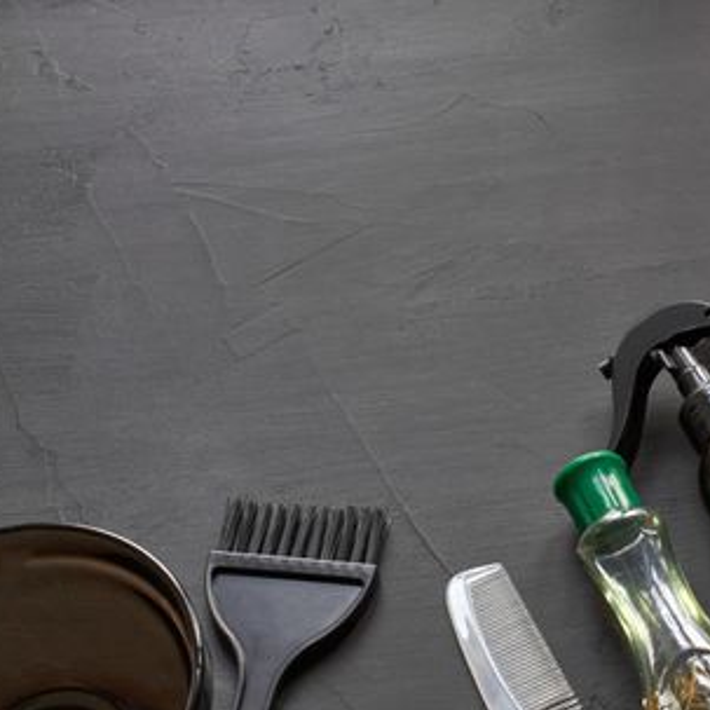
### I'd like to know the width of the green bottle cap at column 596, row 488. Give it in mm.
About 27 millimeters, judging by the image.

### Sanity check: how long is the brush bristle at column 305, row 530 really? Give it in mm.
60 millimeters end to end.

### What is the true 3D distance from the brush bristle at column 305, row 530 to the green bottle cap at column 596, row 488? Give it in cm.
My estimate is 11.1 centimeters.

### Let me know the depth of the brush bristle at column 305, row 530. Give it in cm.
75.1 centimeters or so.

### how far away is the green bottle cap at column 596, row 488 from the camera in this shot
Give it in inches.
It's 28.6 inches away.

